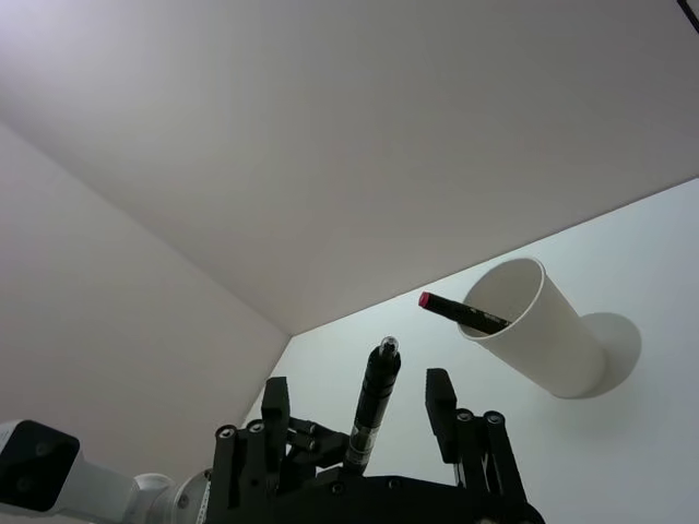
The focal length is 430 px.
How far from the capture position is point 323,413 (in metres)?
0.722

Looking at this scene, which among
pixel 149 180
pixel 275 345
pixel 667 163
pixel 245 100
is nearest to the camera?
pixel 667 163

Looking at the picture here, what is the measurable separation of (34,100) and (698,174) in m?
0.986

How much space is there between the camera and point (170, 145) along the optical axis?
70.9 centimetres

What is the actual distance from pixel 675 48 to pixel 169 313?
902 mm

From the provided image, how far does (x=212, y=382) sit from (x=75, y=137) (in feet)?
1.818

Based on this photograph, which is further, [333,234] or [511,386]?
[333,234]

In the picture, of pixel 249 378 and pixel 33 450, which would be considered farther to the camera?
pixel 249 378

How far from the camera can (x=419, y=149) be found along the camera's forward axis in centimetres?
52.9

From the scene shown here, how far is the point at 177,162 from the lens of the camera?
0.734m

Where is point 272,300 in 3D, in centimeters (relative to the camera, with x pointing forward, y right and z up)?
(98.4, -17.1, -8.7)

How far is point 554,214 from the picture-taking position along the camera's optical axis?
52.1cm

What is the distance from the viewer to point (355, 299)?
2.762ft

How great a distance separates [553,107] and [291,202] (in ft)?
1.337

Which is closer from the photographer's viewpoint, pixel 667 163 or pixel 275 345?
pixel 667 163

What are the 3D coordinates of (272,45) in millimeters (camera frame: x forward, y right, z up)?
(501, -88, 255)

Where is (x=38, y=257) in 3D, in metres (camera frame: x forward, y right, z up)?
(0.801, -0.580, 0.010)

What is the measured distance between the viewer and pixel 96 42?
0.606 m

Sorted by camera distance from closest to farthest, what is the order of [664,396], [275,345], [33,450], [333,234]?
1. [33,450]
2. [664,396]
3. [333,234]
4. [275,345]

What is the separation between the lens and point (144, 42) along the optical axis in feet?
1.883

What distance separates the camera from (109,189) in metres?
0.885

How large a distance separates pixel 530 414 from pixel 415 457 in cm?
15.4

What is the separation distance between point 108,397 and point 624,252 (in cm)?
86.4
